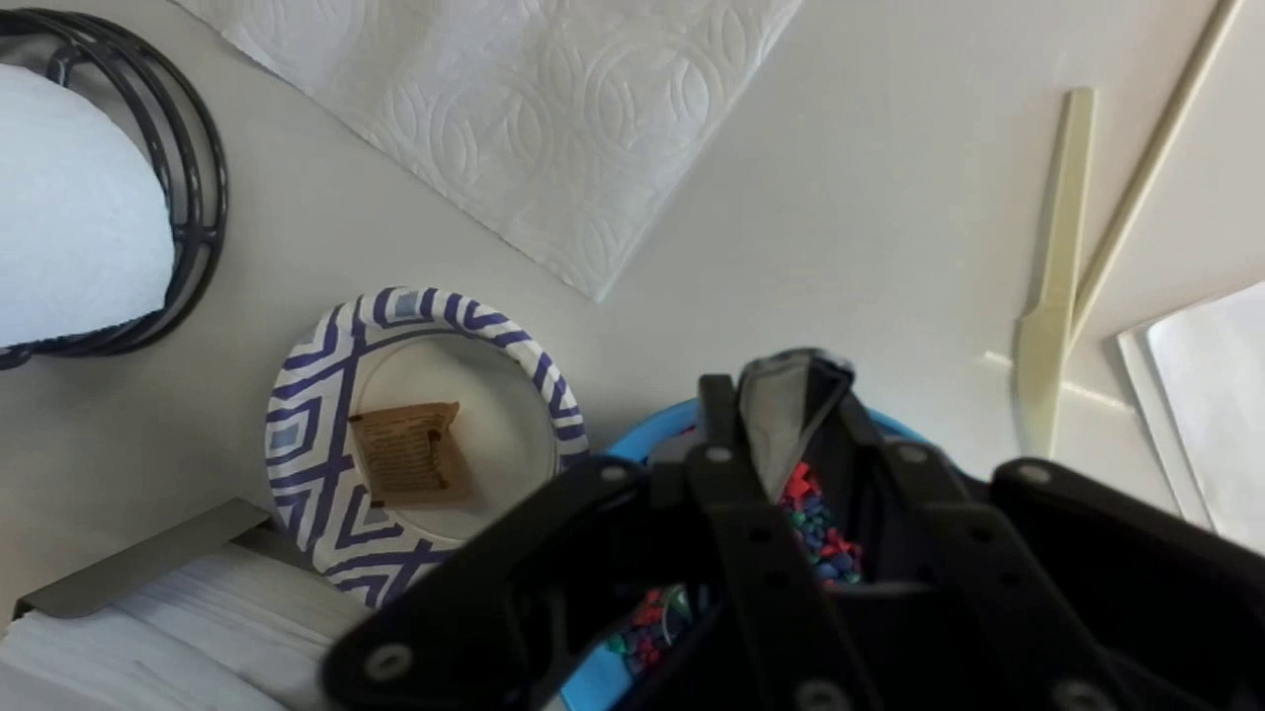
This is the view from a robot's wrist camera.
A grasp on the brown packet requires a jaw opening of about 47 mm.
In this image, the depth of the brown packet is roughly 335 mm.
